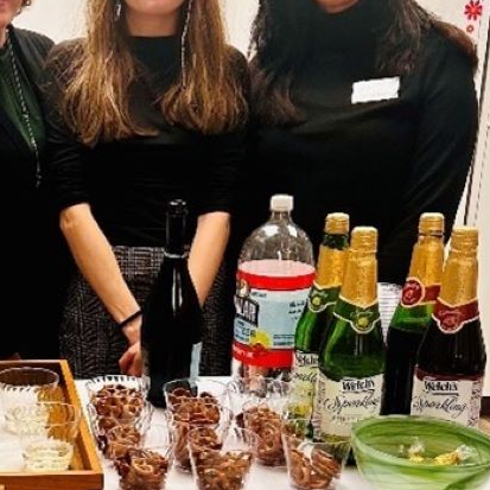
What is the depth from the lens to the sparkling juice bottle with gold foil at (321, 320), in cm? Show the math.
Edges: (340, 213), (293, 420)
Real span across the view: about 29.2 cm
Span in pixels = sqrt((340 - 293)^2 + (420 - 213)^2) = 212 px
Focal length: about 820 px
Depth = focal length * real span / span in pixels = 820 * 29.2 / 212 = 112.9 cm
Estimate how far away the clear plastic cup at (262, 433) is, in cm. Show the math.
Edges: (259, 397), (262, 465)
Real span across the view: about 9.0 cm
Span in pixels = sqrt((262 - 259)^2 + (465 - 397)^2) = 68 px
Depth = focal length * real span / span in pixels = 820 * 9.0 / 68 = 108.5 cm
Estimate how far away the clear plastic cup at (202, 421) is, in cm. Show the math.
Edges: (166, 416), (230, 416)
Real span across the view: about 8.3 cm
Span in pixels = 230 - 166 = 64 px
Depth = focal length * real span / span in pixels = 820 * 8.3 / 64 = 106.3 cm
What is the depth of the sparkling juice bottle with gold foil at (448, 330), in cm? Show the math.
Edges: (467, 226), (443, 419)
Real span across the view: about 24.5 cm
Span in pixels = sqrt((467 - 443)^2 + (419 - 226)^2) = 194 px
Depth = focal length * real span / span in pixels = 820 * 24.5 / 194 = 103.6 cm
